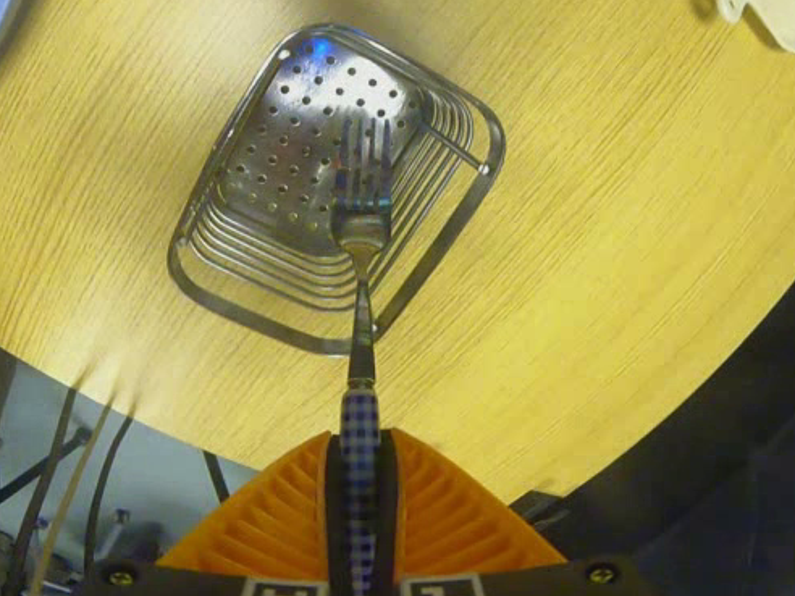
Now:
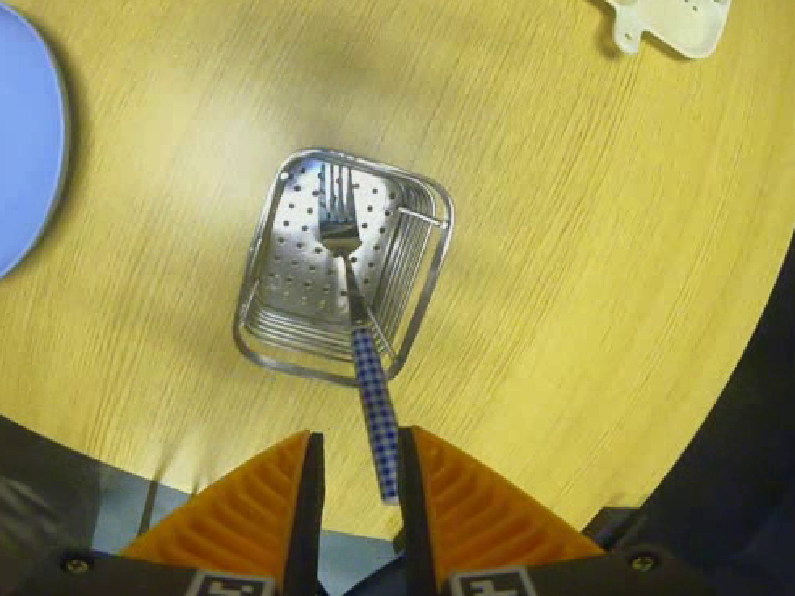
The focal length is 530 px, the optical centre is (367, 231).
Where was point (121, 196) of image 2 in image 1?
[79, 44]
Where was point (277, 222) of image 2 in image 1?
[262, 107]
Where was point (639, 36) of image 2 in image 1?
[740, 7]
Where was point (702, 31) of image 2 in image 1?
out of view
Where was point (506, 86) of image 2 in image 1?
[579, 11]
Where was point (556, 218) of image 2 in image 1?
[587, 177]
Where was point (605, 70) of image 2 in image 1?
[692, 30]
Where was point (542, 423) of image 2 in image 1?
[496, 396]
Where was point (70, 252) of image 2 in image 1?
[6, 105]
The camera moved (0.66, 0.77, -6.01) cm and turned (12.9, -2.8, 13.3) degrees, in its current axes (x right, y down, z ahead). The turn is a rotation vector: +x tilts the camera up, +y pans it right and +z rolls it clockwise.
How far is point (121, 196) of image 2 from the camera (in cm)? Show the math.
Match in image 1: (79, 44)
Lens distortion: too large to triangulate
Depth ~ 29.2 cm
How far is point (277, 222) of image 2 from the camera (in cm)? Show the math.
Match in image 1: (262, 107)
Lens distortion: too large to triangulate
Depth ~ 29.8 cm
